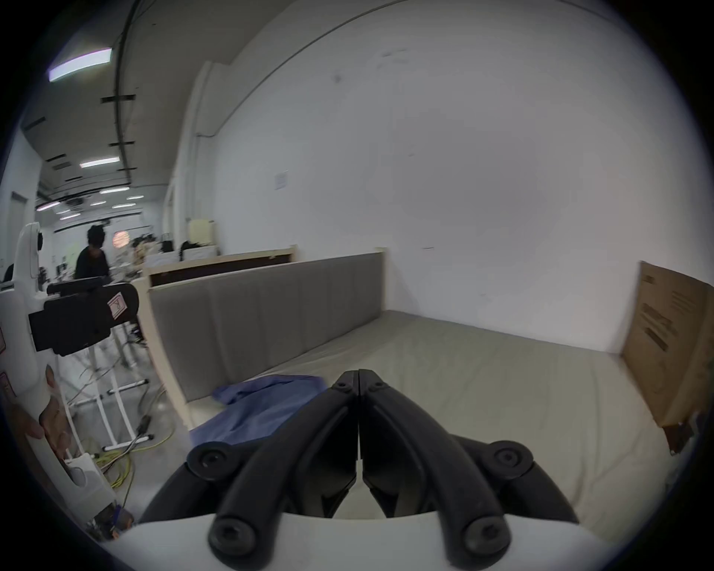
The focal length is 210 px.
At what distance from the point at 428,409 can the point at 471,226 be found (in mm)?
863

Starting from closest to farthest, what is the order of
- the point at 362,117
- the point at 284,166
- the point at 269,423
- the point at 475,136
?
the point at 269,423 < the point at 475,136 < the point at 362,117 < the point at 284,166

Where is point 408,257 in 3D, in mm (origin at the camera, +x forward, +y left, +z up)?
(1182, -297, 162)

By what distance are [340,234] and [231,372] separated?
3.709 ft

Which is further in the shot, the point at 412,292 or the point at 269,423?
the point at 412,292

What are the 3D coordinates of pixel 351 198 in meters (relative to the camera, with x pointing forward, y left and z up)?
(1.338, 0.039, 0.586)

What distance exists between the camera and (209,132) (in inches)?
108.13

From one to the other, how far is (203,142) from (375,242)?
4.383 m

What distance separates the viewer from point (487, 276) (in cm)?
93.3

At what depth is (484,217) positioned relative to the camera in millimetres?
886

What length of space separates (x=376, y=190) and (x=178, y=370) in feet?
4.277

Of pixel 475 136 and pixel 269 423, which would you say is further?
pixel 475 136

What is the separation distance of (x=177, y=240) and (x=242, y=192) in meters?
1.969

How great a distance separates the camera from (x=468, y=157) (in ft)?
2.808

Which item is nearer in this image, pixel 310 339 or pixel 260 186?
pixel 310 339

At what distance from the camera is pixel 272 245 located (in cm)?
201.3

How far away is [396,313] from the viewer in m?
1.245

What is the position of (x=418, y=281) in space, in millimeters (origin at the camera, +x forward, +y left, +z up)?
(1174, -353, 23)

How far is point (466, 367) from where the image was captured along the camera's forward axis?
0.672 meters

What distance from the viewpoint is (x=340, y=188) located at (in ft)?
4.504

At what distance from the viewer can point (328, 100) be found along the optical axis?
1.273 m

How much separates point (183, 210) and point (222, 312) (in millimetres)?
3990

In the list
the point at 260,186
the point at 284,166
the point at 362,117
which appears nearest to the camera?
the point at 362,117
